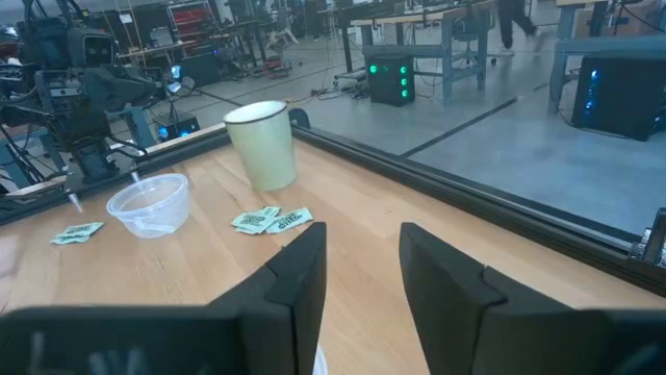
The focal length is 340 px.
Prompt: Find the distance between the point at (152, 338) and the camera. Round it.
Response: 0.03 m

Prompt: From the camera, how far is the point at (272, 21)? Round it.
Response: 4.17 m

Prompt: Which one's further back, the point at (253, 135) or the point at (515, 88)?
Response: The point at (515, 88)

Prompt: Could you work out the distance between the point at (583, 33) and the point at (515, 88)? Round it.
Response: 0.66 m

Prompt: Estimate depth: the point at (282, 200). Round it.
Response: 0.49 m

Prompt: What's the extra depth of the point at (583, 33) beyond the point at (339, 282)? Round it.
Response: 2.57 m

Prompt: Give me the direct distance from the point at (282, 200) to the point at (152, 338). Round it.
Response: 0.46 m

